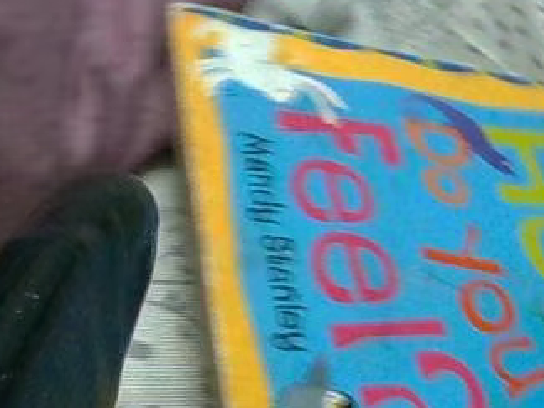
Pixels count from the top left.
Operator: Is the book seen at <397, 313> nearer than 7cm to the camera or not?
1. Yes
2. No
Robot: 2
